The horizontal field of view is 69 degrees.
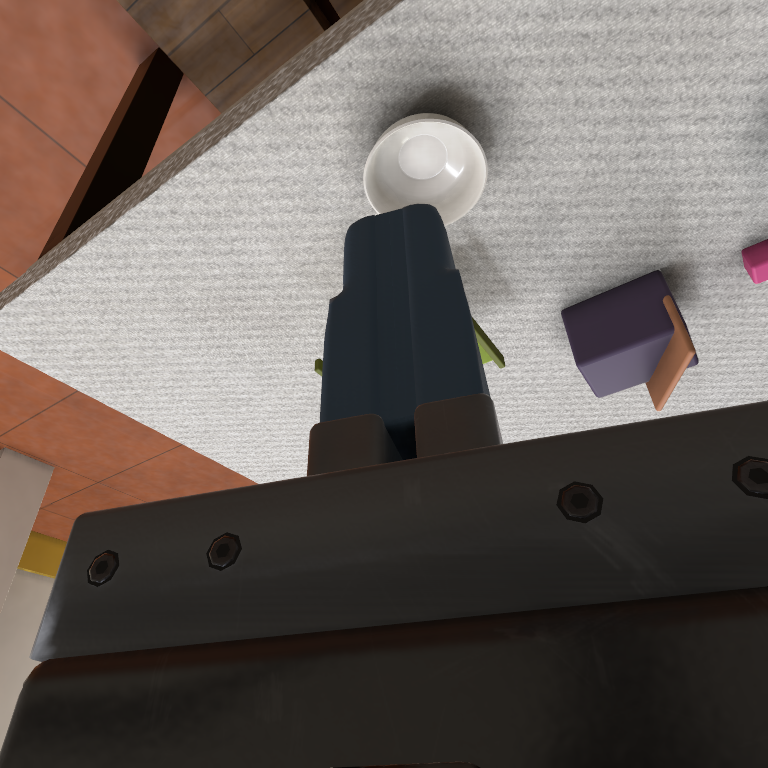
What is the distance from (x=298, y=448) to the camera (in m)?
1.030

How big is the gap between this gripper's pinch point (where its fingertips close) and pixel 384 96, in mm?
460

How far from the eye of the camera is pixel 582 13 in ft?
1.537

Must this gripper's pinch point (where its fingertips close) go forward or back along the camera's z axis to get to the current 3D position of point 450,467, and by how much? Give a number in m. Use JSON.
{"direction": "back", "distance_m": 0.061}

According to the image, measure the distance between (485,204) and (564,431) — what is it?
52.6 centimetres

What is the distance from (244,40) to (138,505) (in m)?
1.311

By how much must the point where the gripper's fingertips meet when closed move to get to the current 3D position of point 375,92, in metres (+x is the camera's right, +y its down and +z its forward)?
(-0.014, -0.245, 0.388)

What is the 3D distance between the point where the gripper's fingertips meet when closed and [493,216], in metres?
0.540

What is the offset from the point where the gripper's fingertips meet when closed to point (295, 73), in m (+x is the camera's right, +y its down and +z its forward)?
(-0.089, -0.265, 0.392)

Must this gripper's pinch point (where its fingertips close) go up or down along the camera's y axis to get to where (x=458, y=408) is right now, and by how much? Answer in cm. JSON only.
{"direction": "down", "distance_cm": 2.8}

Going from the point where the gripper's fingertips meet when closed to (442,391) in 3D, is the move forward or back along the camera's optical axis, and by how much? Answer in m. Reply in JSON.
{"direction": "back", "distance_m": 0.046}

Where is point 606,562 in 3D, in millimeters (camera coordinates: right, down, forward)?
(23, 18, 57)

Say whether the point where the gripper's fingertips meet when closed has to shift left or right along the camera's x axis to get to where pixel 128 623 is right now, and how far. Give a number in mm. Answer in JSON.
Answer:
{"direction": "left", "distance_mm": 37}

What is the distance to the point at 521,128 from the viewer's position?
0.548 meters

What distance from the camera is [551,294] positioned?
73.0 centimetres

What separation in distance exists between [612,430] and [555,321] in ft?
2.438

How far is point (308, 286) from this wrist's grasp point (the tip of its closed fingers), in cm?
59.7

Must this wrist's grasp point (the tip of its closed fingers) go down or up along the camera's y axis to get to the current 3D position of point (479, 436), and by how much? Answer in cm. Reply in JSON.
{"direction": "down", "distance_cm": 3.2}

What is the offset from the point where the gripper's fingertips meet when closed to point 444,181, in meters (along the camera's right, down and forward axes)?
(0.057, -0.186, 0.451)

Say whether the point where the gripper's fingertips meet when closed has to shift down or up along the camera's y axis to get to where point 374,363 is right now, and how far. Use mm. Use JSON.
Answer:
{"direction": "down", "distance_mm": 22}
